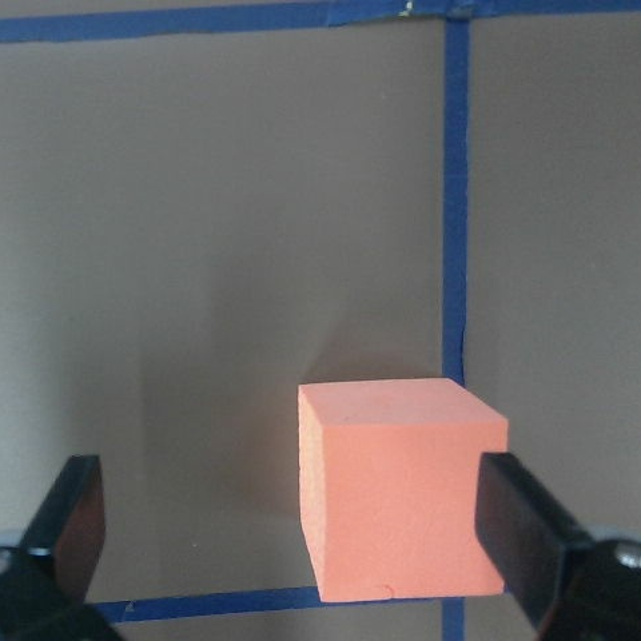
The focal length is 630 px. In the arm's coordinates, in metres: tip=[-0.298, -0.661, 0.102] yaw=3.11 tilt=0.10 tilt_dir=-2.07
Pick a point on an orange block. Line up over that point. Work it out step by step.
Orange block: pixel (390, 448)
Spot straight below the gripper: (266, 384)
Gap right in the image ≈ 0.036 m
Gap up in the image ≈ -0.009 m
Image right, in the arm's axes = (cos(yaw), sin(yaw)) = (cos(3.11), sin(3.11)) = (-1.000, 0.032)
Image up, in the arm's axes = (-sin(yaw), cos(yaw)) = (-0.032, -1.000)
Move = gap right × image right + gap up × image up = 0.036 × (-1.000, 0.032) + (-0.009) × (-0.032, -1.000) = (-0.036, 0.010) m
Goal = tip + move = (-0.298, -0.661) + (-0.036, 0.010) = (-0.334, -0.651) m
Distance to move = √((-0.036)² + 0.010²) = 0.037 m
Lined up already (within 0.02 m)? 0.037 ≥ 0.02, so no
